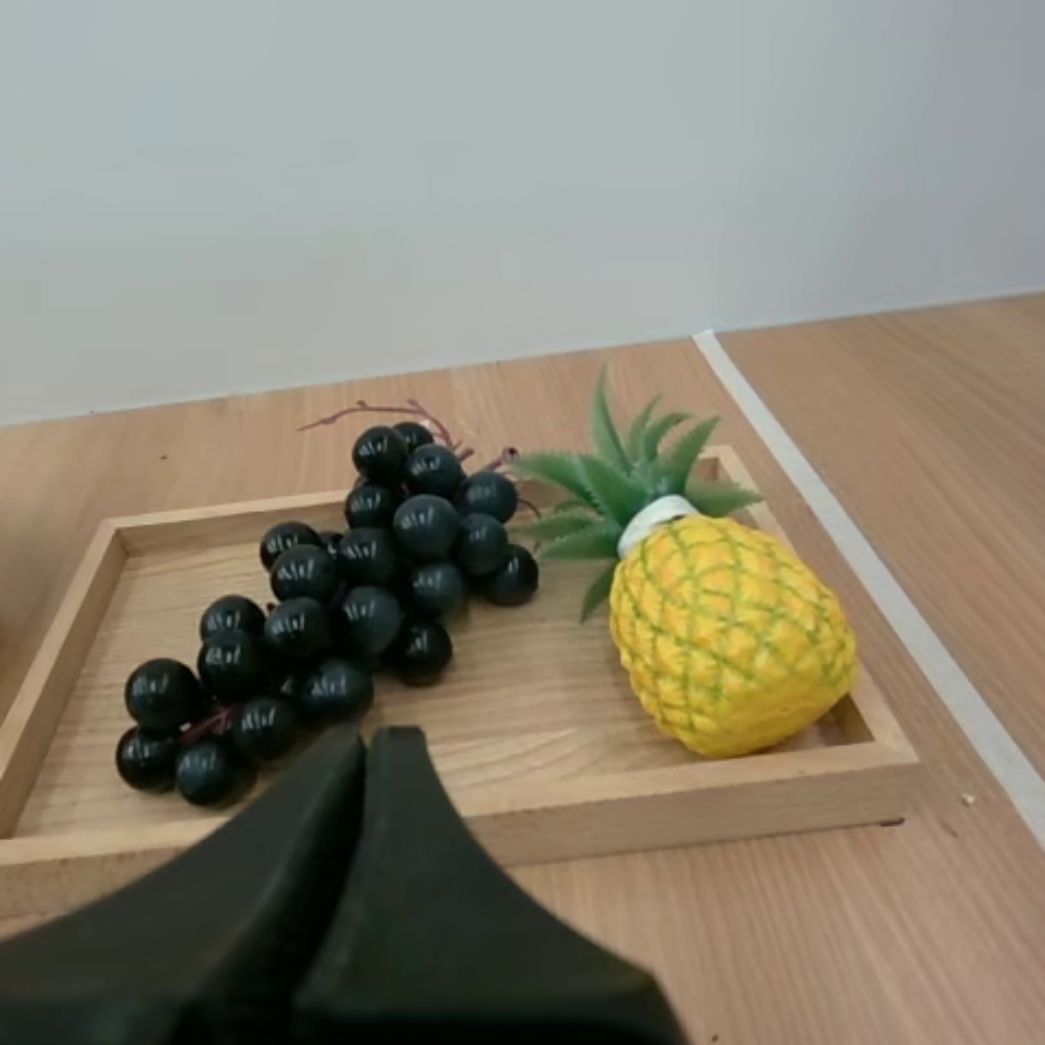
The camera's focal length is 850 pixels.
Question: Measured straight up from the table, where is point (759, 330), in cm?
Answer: It's 0.0 cm up.

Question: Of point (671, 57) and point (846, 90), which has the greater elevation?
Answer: Point (671, 57) is higher.

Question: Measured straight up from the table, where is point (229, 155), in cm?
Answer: Its height is 12.7 cm.

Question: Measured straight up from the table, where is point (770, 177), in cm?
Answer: Its height is 8.1 cm.

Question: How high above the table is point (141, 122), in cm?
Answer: It's 14.6 cm up.

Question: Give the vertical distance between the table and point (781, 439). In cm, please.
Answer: It's 0.0 cm up.

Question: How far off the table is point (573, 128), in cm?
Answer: Its height is 11.7 cm.

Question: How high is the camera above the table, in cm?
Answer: The camera is at 21.1 cm.

